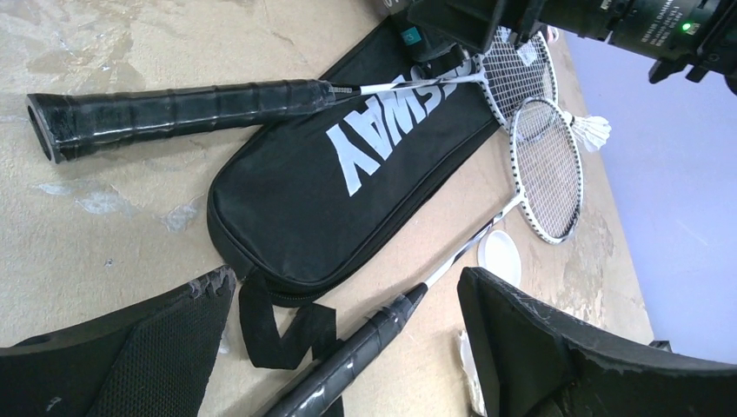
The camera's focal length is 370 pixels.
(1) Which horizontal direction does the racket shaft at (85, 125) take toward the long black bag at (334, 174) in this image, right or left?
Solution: right
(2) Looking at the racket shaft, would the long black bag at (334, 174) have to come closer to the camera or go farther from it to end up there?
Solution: closer
